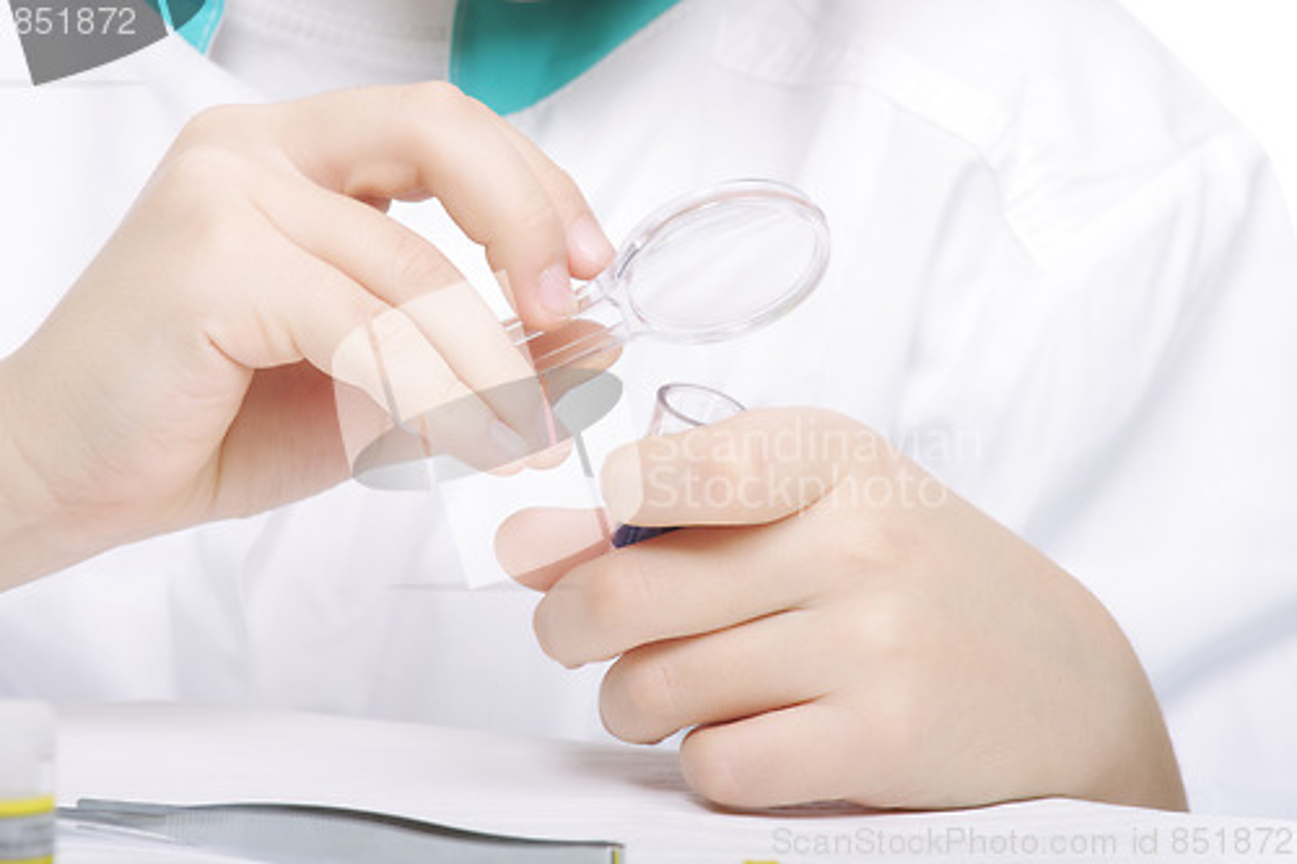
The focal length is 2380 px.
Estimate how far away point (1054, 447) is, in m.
0.563
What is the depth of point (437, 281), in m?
0.411
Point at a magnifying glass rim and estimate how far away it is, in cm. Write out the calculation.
Position in the image: (709, 203)
Endpoints: (626, 291), (826, 219)
Size in the image = √((826 - 626)² + (291 - 219)²) = 213 px
True size ≈ 3.6 cm
Depth = focal length × true size / size in the image = 2380 × 3.6 / 213 = 40.2 cm
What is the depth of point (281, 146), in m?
0.444
